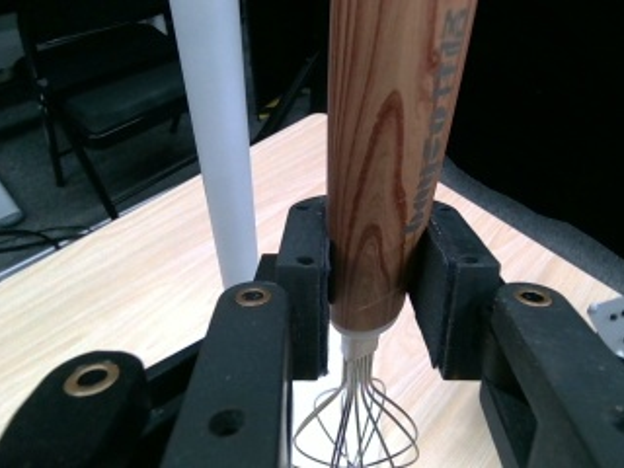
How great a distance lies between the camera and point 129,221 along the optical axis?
524 millimetres

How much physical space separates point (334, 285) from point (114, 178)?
1535mm

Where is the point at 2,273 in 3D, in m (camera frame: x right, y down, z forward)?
(-0.843, 0.109, 1.217)

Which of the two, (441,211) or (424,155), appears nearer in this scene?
(424,155)

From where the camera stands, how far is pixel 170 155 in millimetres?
1561

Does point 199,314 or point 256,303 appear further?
point 199,314

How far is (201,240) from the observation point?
1.668 feet

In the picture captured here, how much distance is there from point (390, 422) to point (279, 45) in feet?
4.924

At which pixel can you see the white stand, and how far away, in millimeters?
(215, 127), 145 millimeters

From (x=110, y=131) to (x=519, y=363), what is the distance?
43.21 inches

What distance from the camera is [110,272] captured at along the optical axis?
0.476m

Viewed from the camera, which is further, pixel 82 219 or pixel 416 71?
pixel 82 219

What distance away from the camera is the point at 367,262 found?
3.67 inches

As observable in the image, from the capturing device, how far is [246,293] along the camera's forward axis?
0.077 m

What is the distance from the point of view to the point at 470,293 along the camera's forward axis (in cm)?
7.9

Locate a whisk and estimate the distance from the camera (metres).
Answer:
[389, 158], 0.079 metres

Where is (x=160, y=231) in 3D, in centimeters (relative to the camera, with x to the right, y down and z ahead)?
(-17.8, -0.4, 51.7)

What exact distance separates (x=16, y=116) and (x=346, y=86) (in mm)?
1975

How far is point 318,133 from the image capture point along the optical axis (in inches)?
25.83
